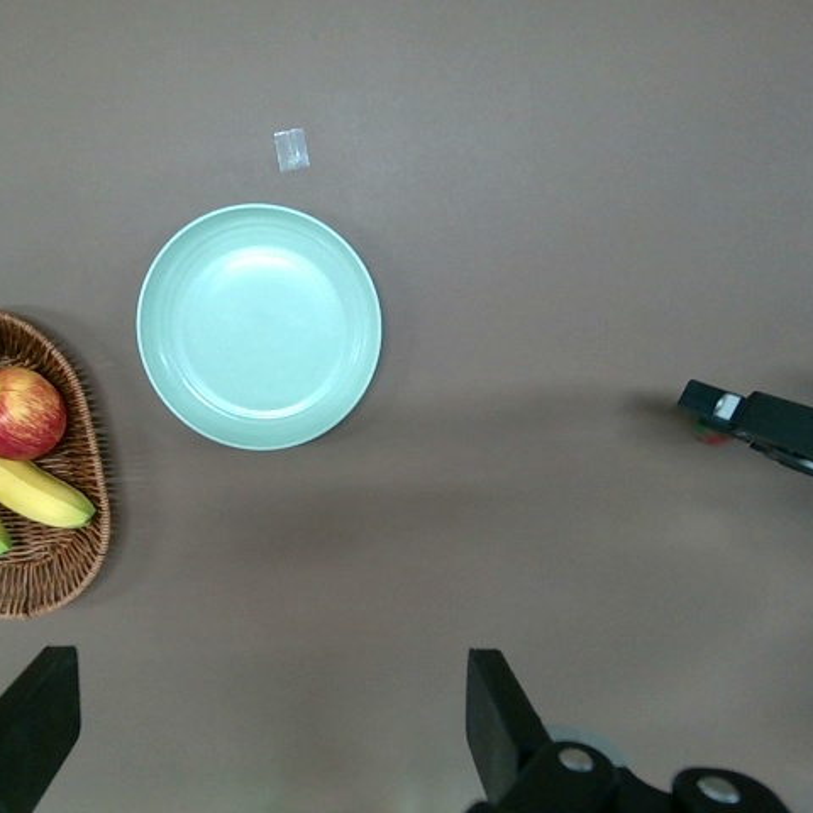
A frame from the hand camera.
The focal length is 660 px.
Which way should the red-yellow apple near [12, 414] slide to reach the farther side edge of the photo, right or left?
right

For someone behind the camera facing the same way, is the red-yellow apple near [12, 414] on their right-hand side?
no

